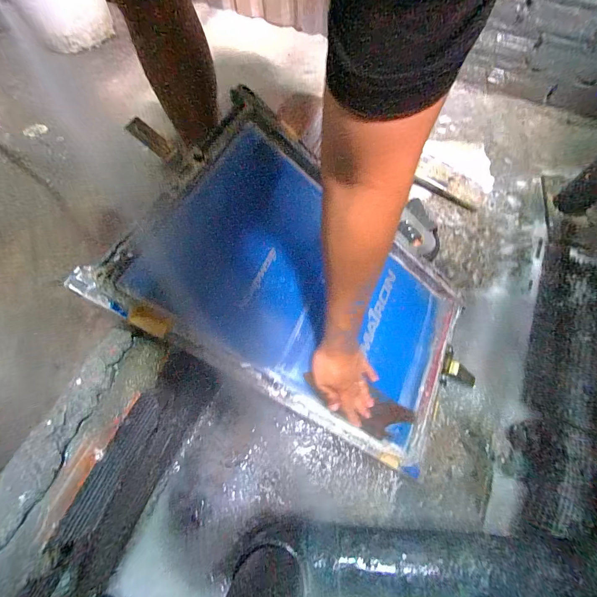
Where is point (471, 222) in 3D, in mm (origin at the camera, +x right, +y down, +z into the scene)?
(466, -204, 829)

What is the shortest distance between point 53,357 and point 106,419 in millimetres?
433

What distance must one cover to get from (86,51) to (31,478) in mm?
1393

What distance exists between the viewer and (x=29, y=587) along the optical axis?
1.008ft

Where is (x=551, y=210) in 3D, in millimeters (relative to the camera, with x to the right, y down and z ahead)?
(695, -242, 845)

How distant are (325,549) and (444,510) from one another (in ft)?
0.807

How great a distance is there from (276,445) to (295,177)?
497 mm

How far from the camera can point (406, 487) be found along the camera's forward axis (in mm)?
571

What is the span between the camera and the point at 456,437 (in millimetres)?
609

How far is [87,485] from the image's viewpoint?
349 millimetres

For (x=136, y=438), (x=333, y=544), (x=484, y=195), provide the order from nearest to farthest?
(x=136, y=438) → (x=333, y=544) → (x=484, y=195)

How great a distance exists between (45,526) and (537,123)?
4.847 feet

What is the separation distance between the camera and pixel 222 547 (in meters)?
0.522

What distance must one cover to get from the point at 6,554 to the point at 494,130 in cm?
138.1

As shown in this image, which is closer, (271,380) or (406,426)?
(271,380)

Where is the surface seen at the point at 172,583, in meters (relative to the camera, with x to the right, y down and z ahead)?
(-0.203, 0.460, 0.495)

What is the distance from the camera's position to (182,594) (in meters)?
0.492

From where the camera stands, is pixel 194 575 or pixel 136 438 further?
pixel 194 575

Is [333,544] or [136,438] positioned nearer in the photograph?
[136,438]

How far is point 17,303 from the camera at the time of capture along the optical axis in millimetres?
715

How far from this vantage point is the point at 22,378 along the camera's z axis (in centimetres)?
65.0

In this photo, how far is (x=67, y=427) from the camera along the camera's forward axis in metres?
0.354

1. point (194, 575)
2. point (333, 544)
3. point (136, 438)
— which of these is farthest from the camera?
point (194, 575)
